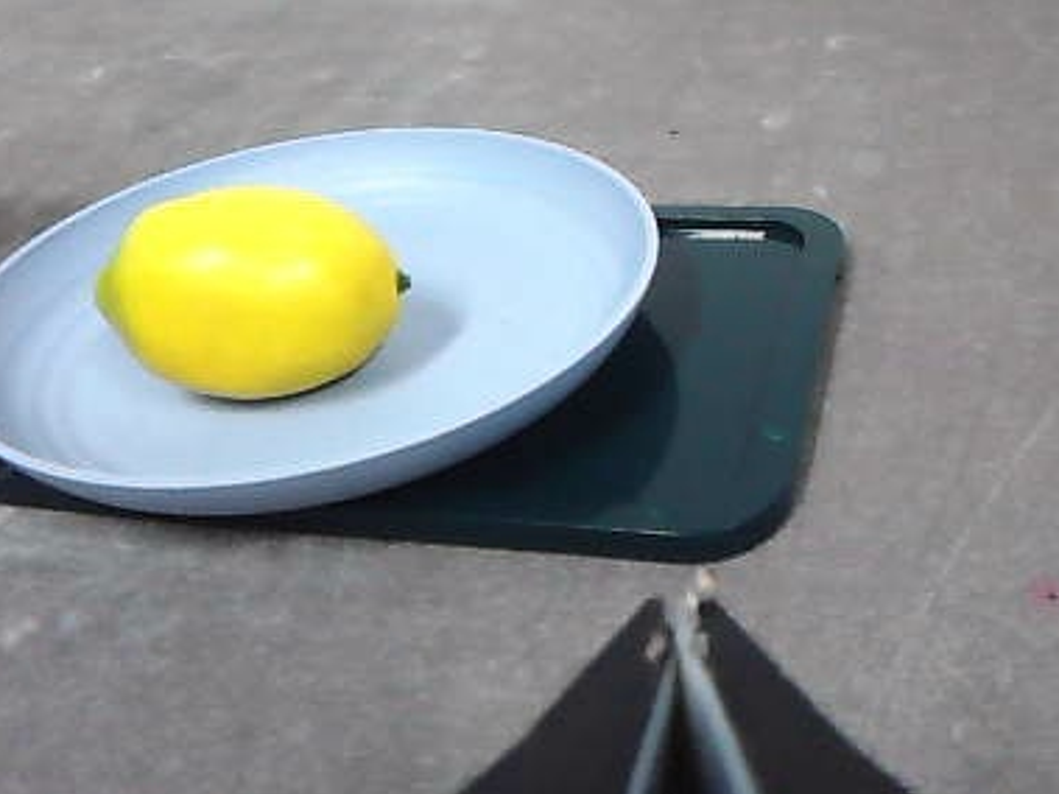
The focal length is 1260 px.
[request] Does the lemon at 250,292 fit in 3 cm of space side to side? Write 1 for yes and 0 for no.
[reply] 0
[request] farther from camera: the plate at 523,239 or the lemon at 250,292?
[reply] plate
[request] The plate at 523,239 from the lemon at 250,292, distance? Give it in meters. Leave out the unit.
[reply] 0.105
